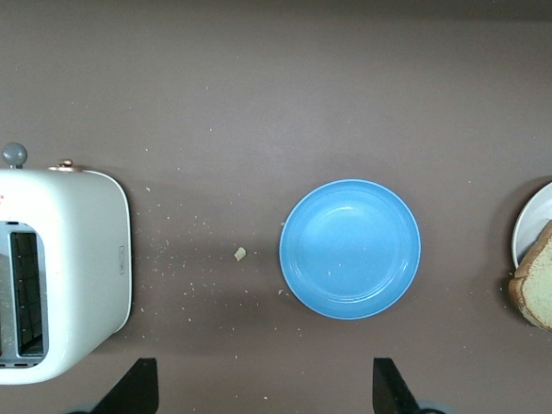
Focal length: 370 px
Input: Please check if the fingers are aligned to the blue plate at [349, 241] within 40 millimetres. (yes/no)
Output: No.
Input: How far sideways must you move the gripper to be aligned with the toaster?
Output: 218 millimetres to the left.
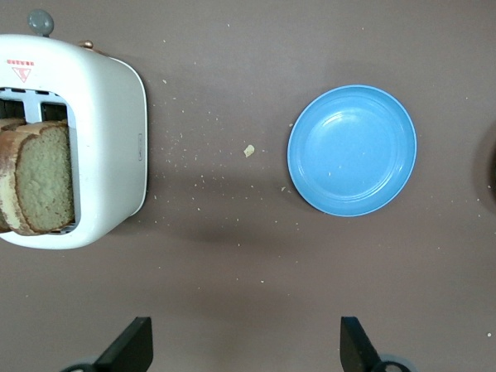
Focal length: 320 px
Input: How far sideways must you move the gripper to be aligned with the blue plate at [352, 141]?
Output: 140 millimetres to the right.
